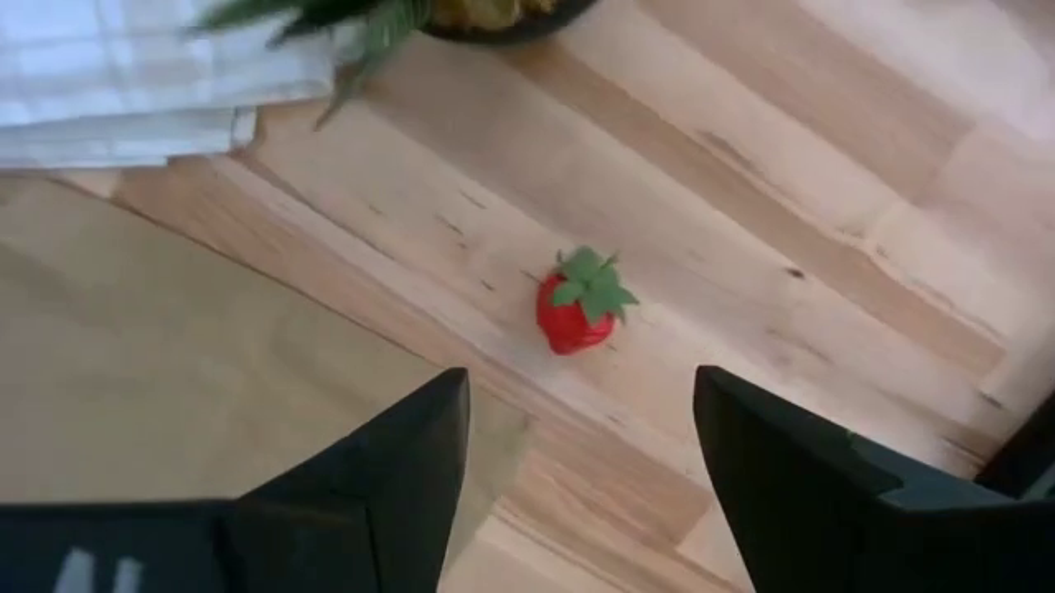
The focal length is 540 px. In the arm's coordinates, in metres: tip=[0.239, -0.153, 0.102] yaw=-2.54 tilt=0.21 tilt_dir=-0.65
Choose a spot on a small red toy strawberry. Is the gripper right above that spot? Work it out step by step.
Small red toy strawberry: pixel (576, 308)
Going straight down, the gripper lands at: (582, 303)
Error right in the image: about -0.003 m
Error up in the image: about -0.002 m
Image right, in the arm's axes = (cos(yaw), sin(yaw)) = (cos(-2.54), sin(-2.54)) = (-0.824, -0.566)
Image up, in the arm's axes = (-sin(yaw), cos(yaw)) = (0.566, -0.824)
Move = error right * image right + error up * image up = -0.003 * (-0.824, -0.566) + (-0.002) * (0.566, -0.824) = (0.001, 0.003) m
New position = tip + move = (0.239, -0.153) + (0.001, 0.003) = (0.240, -0.150) m
Length of the move = sqrt(0.001^2 + 0.003^2) = 0.003 m
Lined up (within 0.02 m)? 0.003 < 0.02, so yes
